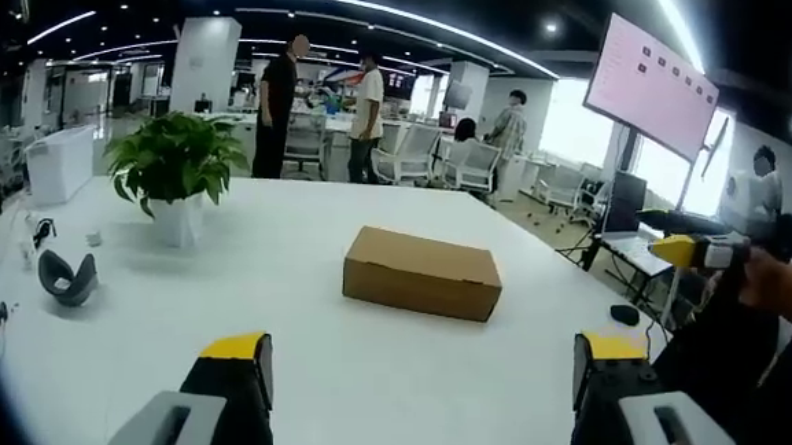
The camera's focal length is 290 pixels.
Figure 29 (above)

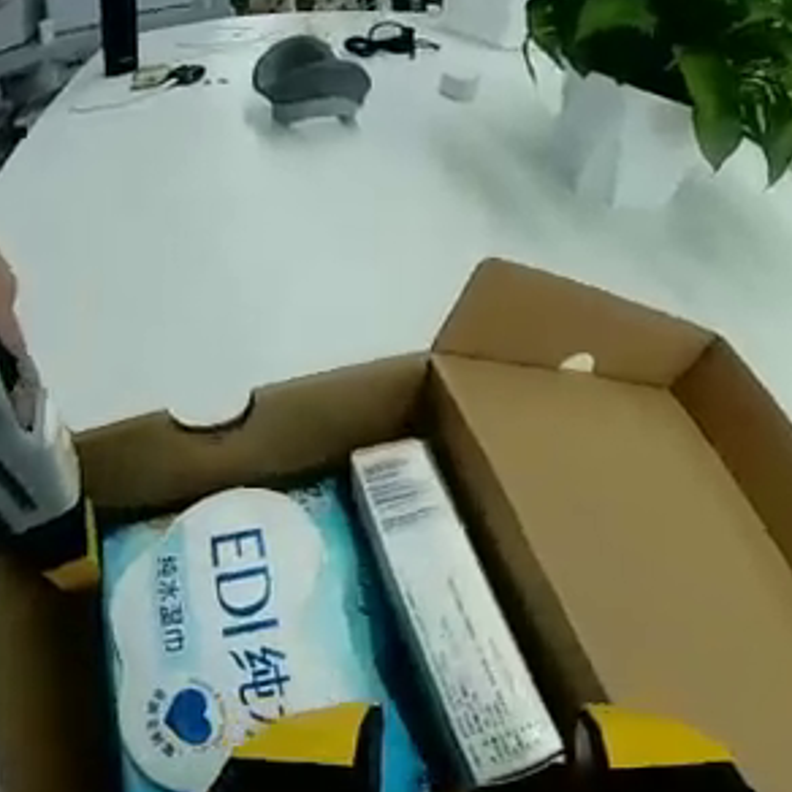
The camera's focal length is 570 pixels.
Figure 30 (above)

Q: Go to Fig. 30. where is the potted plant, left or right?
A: Right.
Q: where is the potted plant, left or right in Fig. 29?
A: Left.
